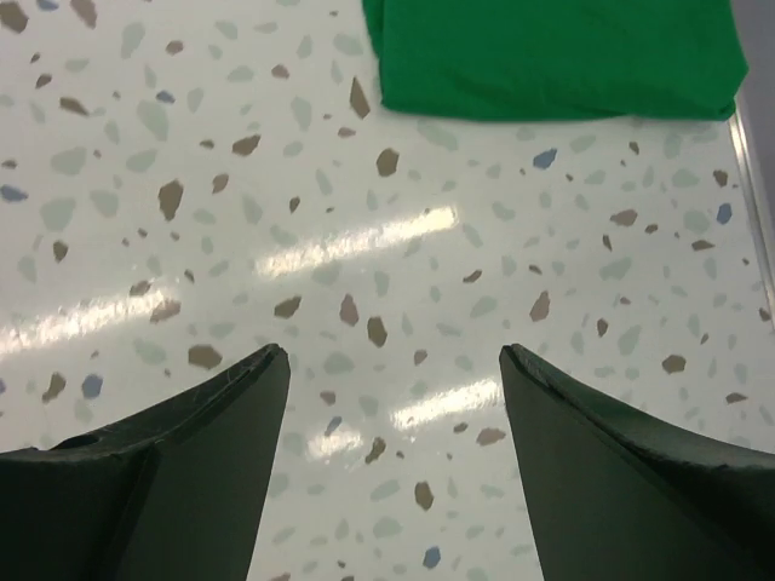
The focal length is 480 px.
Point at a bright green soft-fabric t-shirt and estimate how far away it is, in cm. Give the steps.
Pixel: (469, 59)
Edges: (379, 60), (745, 60)
Span in pixels = 745 − 379 = 366 px
True span ≈ 24.4 cm
Distance from the camera = focal length × true span ÷ span in pixels = 480 × 24.4 ÷ 366 = 32.0 cm
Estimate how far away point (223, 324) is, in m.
0.307
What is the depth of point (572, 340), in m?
0.340
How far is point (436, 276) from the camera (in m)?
0.325
